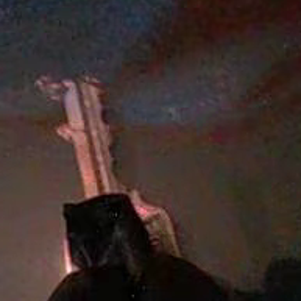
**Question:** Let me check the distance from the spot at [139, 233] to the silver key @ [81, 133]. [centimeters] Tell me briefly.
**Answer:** I get 3.9 centimetres.

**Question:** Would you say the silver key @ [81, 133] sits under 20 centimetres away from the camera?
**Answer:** yes

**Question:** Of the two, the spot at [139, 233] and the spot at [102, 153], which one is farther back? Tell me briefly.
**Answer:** The spot at [102, 153] is the farther one.

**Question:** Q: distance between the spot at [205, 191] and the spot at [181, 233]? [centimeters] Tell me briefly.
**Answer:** It's about 1.0 centimetres.

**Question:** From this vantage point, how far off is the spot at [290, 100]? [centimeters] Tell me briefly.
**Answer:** Looks like 13.7 centimetres.

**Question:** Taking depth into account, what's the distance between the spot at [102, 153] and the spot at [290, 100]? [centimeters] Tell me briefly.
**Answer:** ~4.1 centimetres

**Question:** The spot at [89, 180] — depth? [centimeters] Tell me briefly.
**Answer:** 12.6 centimetres.

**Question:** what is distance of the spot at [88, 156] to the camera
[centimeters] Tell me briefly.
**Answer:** I'd estimate 12.8 centimetres.

